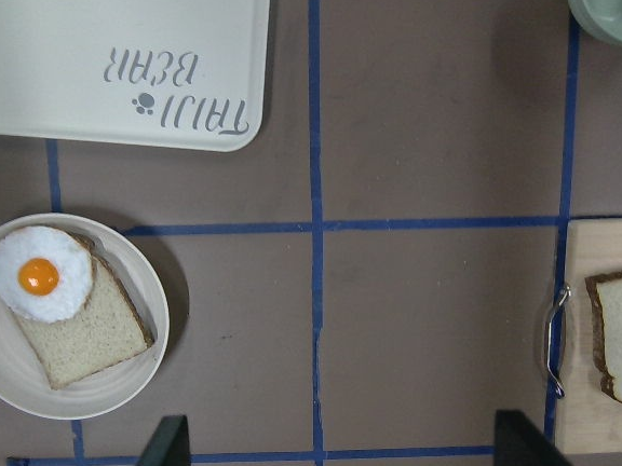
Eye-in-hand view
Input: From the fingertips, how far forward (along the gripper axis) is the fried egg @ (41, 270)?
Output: 29.0 centimeters
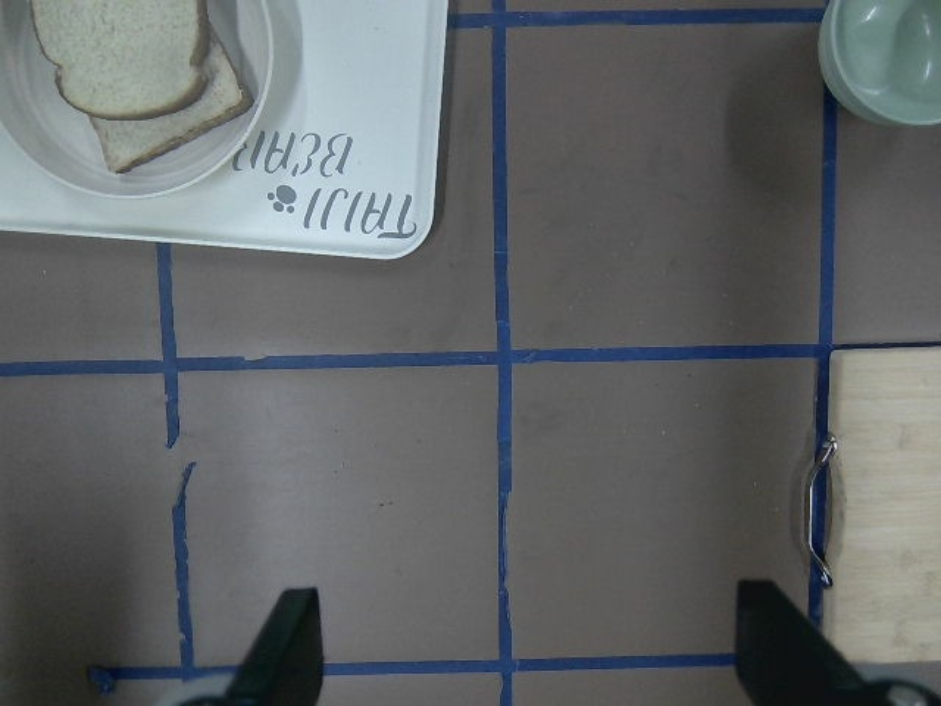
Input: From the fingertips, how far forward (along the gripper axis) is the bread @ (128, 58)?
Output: 30.2 centimeters
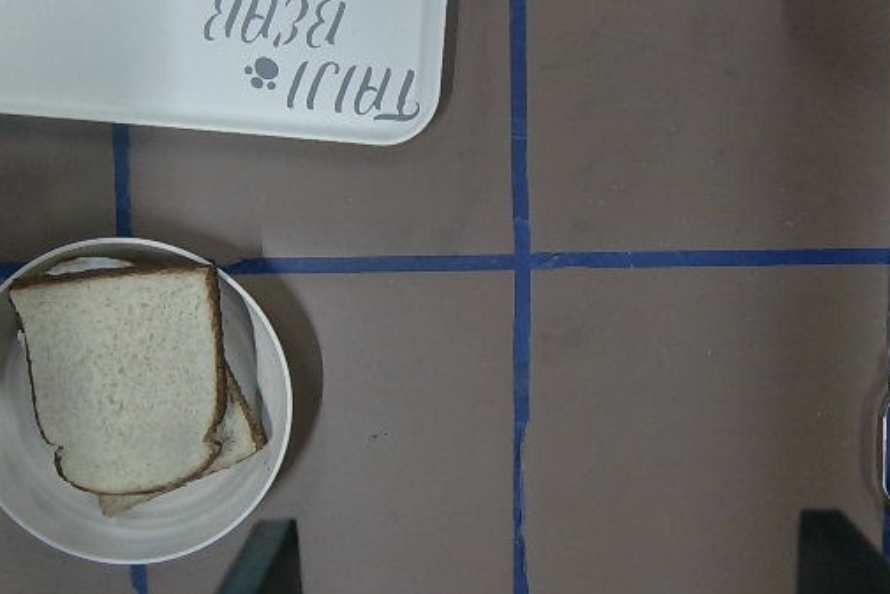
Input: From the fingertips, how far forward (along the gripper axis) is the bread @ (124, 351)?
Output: 30.5 centimeters
